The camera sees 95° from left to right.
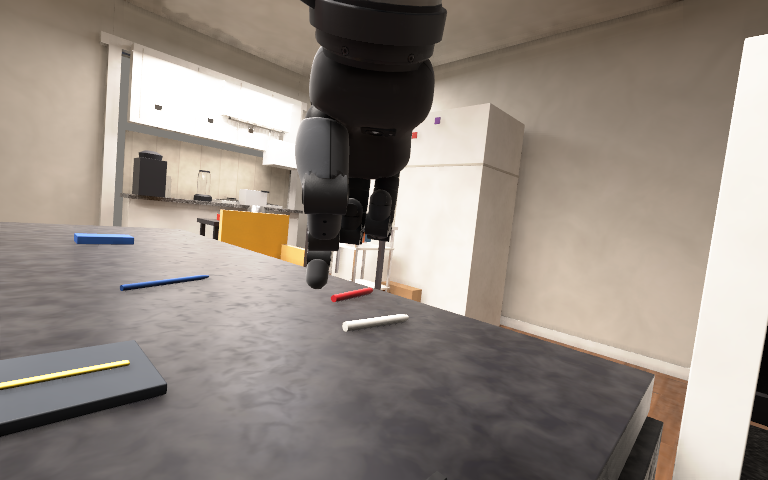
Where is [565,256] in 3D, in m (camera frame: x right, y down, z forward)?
(1.619, 0.147, 3.167)

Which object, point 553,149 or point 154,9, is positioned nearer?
point 553,149

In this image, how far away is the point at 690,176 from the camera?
102.11 inches

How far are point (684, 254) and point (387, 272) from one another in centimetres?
230.0

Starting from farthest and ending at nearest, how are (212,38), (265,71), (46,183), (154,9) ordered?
1. (265,71)
2. (212,38)
3. (154,9)
4. (46,183)

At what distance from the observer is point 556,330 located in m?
3.21

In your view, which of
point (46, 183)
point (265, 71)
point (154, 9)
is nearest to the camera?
point (46, 183)

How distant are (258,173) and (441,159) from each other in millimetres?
2568

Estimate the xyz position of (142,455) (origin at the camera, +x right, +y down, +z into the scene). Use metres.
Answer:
(-0.184, 0.164, 0.271)

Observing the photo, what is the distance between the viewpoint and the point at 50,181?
10.609ft

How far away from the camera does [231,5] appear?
3.34 m

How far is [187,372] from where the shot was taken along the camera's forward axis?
405 mm

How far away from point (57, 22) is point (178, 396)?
14.419 ft

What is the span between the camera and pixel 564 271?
3.17 m

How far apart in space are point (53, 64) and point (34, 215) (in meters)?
1.35

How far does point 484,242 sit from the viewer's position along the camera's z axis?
306.4cm

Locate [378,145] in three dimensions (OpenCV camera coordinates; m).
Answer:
(-0.004, -0.060, 0.226)

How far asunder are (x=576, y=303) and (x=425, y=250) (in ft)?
4.55

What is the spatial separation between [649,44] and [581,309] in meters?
2.18

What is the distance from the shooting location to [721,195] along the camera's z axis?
44.4cm

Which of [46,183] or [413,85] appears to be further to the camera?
[46,183]

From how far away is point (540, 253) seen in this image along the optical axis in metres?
3.32

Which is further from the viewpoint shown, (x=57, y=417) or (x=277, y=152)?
(x=277, y=152)
